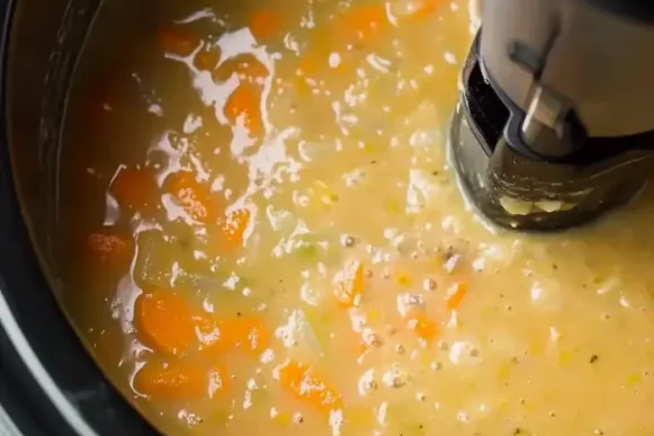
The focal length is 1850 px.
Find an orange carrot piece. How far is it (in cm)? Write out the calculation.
Pixel: (172, 380)
Edges: (135, 380), (209, 380)
Apparent size = 209 - 135 = 74 px
Physical size ≈ 2.0 cm
Distance from the camera = focal length · physical size / apparent size = 1850 · 2.0 / 74 = 50.0 cm
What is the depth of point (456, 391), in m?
0.487
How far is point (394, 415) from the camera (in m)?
0.486
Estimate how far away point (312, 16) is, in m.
0.535
